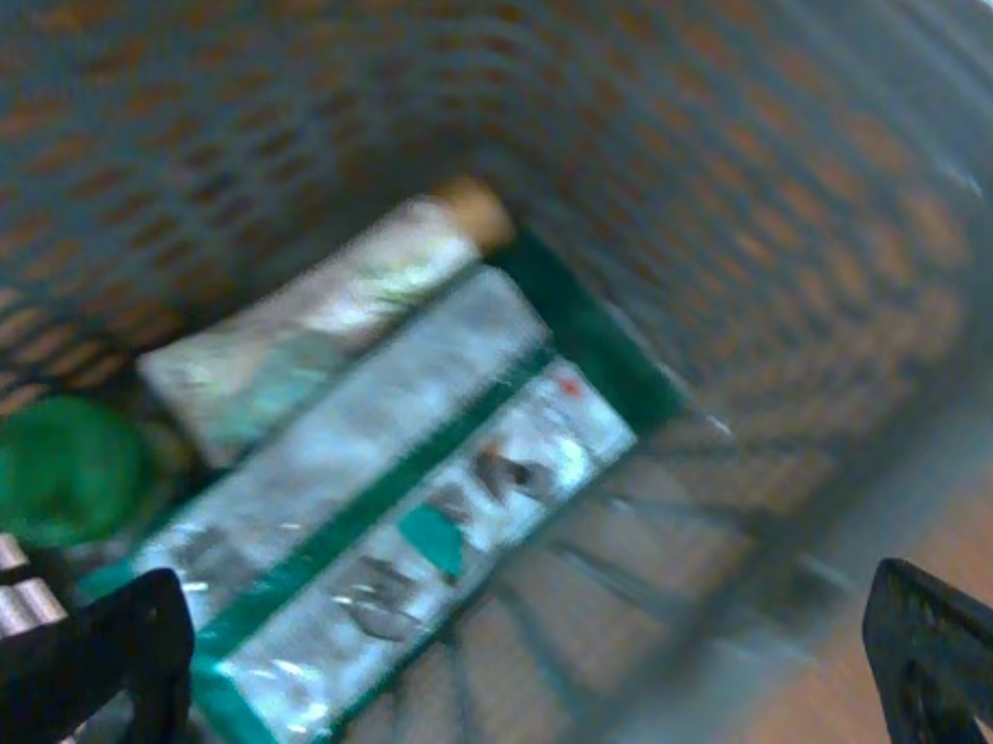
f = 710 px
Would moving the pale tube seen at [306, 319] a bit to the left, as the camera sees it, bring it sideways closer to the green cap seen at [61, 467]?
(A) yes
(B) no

A

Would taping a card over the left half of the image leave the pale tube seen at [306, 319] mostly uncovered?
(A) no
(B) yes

A

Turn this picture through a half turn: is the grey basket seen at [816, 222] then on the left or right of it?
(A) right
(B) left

B

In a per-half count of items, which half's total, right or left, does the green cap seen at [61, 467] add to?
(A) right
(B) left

B

